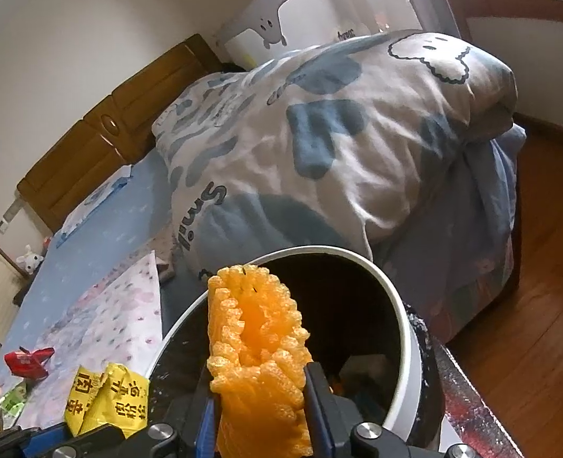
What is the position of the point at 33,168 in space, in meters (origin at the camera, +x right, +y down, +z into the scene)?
(-1.842, -0.554, 1.918)

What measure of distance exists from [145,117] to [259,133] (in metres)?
1.953

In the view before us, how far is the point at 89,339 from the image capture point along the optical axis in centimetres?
35.9

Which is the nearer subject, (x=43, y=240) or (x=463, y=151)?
(x=463, y=151)

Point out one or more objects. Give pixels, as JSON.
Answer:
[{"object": "orange foam net", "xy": [258, 362]}]

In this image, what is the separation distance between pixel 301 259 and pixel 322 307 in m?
0.044

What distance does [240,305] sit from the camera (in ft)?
0.391

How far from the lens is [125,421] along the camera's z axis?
0.138 meters

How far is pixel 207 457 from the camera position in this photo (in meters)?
0.068

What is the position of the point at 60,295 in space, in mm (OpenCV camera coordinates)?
(-778, 206, 934)

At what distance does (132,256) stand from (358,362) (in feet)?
2.123

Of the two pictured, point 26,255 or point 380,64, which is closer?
point 380,64

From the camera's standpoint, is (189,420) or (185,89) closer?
(189,420)

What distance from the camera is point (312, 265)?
236 millimetres

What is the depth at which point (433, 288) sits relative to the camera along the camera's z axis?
1.634ft

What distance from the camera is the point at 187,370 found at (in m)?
0.244

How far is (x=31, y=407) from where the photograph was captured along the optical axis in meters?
0.318

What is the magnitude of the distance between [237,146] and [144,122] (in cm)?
192.3
